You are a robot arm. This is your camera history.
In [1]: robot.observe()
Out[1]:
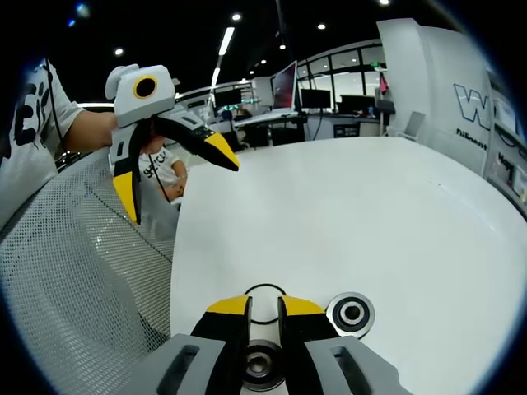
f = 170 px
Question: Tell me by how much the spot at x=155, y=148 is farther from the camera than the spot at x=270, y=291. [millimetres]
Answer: 43mm

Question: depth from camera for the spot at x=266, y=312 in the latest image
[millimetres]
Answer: 135mm

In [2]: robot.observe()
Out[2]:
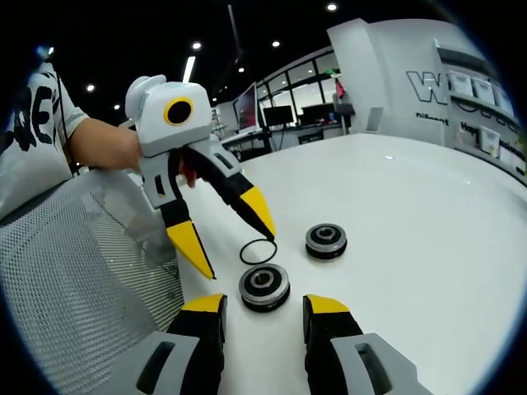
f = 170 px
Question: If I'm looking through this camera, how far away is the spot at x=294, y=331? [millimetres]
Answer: 105mm

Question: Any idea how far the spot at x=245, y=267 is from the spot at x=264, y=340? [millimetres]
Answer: 83mm

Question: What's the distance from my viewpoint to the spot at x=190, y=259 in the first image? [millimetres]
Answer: 198mm

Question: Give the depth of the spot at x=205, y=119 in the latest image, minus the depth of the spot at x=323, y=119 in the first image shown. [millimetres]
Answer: -1384mm

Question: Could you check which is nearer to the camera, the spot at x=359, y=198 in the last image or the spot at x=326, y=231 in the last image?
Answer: The spot at x=326, y=231 in the last image

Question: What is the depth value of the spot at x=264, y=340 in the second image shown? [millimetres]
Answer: 102mm

